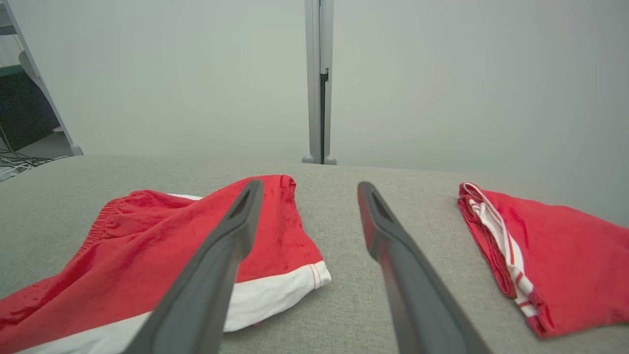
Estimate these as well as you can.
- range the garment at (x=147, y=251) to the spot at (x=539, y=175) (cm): 94.5
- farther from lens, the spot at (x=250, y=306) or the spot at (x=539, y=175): spot at (x=539, y=175)
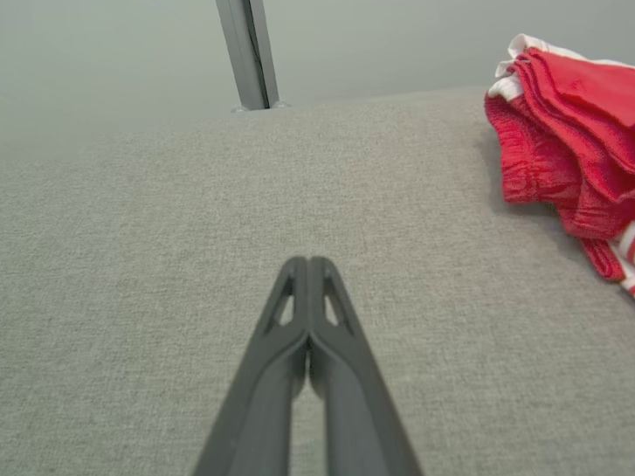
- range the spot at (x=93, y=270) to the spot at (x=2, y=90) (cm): 66.4
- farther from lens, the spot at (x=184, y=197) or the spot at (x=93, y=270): spot at (x=184, y=197)
